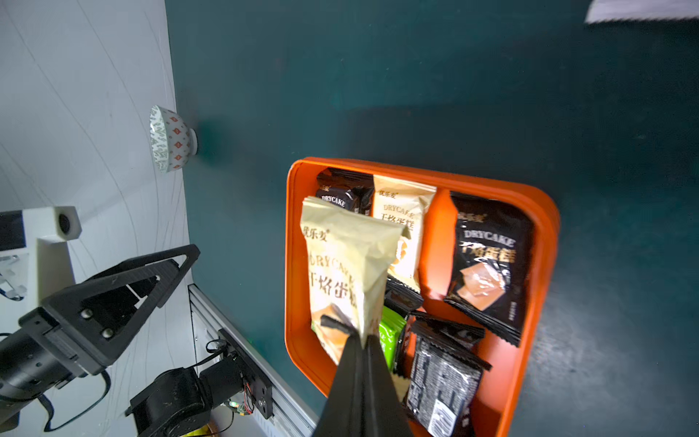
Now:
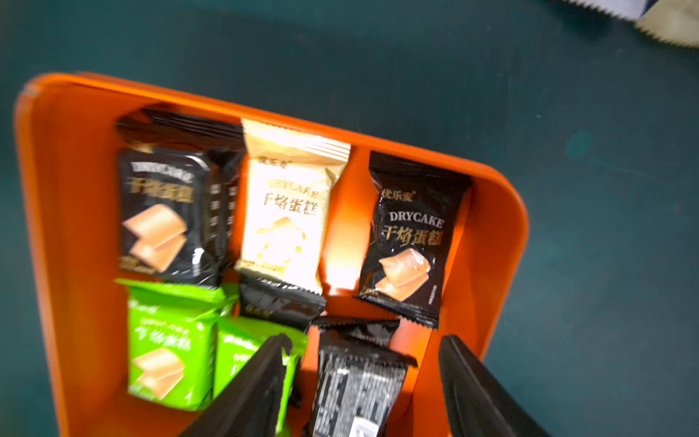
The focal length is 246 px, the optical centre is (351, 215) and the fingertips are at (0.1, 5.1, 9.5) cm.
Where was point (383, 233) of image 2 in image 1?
[460, 247]
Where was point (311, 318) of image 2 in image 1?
[411, 310]
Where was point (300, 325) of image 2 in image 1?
[402, 311]
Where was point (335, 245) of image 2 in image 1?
[432, 255]
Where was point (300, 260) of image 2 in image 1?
[404, 262]
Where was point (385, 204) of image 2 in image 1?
[461, 224]
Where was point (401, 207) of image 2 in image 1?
[474, 226]
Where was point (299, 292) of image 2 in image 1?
[404, 288]
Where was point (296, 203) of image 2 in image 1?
[400, 221]
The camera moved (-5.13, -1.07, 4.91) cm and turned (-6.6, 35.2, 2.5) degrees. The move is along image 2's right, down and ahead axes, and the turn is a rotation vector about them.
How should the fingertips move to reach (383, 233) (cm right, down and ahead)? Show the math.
Same point in image 1: (460, 247)
Lens distortion: small
With the camera's turn undone = (460, 247) rotated by (6.6, -35.2, -2.5) degrees = (302, 215)
Disparity in x = 302 − 383 = -81 px
Pixels from centre = 302 − 351 = -49 px
Depth = (focal length × move right − pixels from centre × move ahead) / disparity = (246 × (-5.13) − (-49) × 4.91) / (-81) = (-1261.98 − (-240.59)) / (-81) = -1021.39 / (-81) = 12.6 cm
Right of the camera = (x − centre x) × depth / focal length = (383 − 351) × 12.6 / 246 = 1.6 cm
Down from the camera = (y − centre y) × depth / focal length = (233 − 215) × 12.6 / 246 = 0.9 cm
From the fingertips = (right, down, depth) − fingertips = (1.6, 0.9, 12.6) − (0.1, 5.1, 9.5) = (1.5, -4.2, 3.1) cm
Between the fingers? no
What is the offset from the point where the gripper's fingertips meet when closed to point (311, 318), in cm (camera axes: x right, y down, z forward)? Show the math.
Same point in image 1: (411, 310)
Lens distortion: small
With the camera's turn undone = (411, 310) rotated by (6.6, -35.2, -2.5) degrees = (258, 282)
Disparity in x = 258 − 311 = -53 px
Pixels from centre = 258 − 351 = -93 px
Depth = (focal length × move right − pixels from centre × move ahead) / disparity = (246 × (-5.13) − (-93) × 4.91) / (-53) = (-1261.98 − (-456.63)) / (-53) = -805.35 / (-53) = 15.2 cm
Right of the camera ≈ -2.5 cm
Down from the camera ≈ 6.0 cm
From the fingertips = (right, down, depth) − fingertips = (-2.5, 6.0, 15.2) − (0.1, 5.1, 9.5) = (-2.6, 0.9, 5.7) cm
Between the fingers? no
